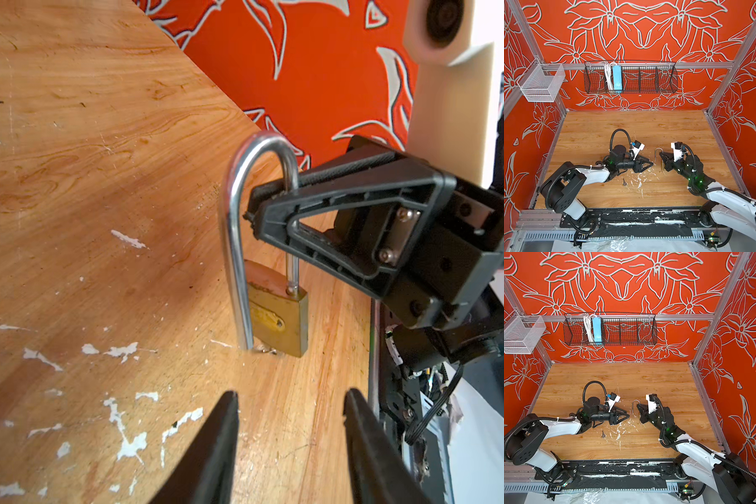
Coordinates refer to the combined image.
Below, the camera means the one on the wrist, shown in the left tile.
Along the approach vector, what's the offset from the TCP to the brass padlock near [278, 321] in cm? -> about 6.2 cm
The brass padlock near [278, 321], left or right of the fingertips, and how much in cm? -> left by 0.4 cm
